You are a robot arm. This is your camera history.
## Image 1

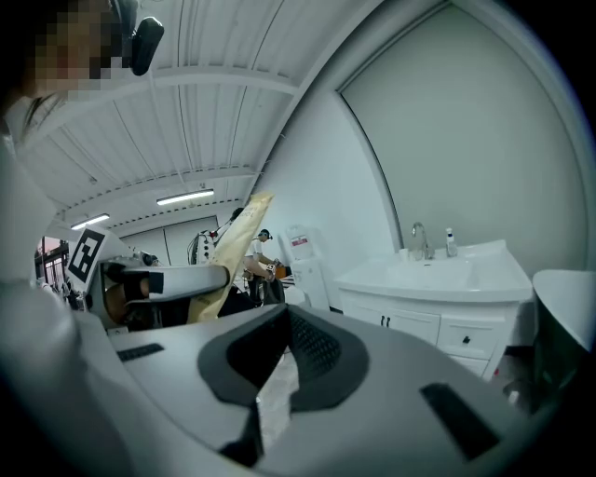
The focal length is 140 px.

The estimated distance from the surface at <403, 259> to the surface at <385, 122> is 1.10m.
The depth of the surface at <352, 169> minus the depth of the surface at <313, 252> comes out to -0.76m.
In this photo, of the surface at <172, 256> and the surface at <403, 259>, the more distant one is the surface at <172, 256>.
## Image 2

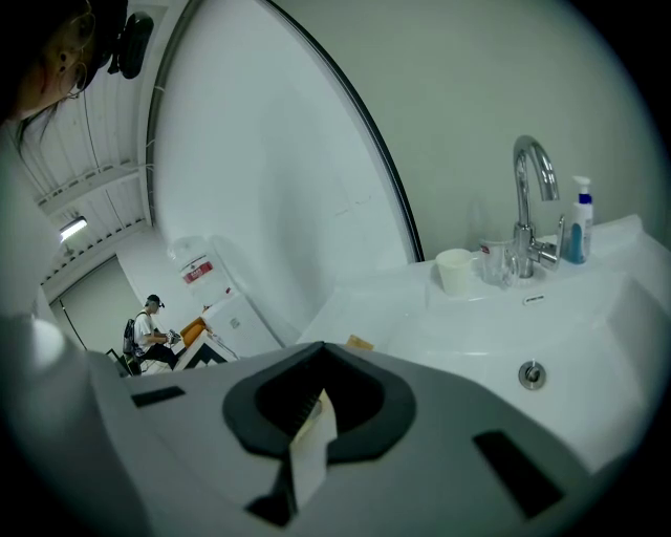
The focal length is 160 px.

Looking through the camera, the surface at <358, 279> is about 0.47m away.
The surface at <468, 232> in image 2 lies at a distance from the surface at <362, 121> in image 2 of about 0.45m.
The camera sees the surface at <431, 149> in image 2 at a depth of 0.34m.
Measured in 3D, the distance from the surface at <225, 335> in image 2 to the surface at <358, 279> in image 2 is 0.88m.
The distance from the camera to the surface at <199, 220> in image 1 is 3.66m.
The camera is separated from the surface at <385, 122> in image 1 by 0.85m.
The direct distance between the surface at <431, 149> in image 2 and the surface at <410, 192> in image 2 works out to 0.14m.
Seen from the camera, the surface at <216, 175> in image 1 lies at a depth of 2.28m.
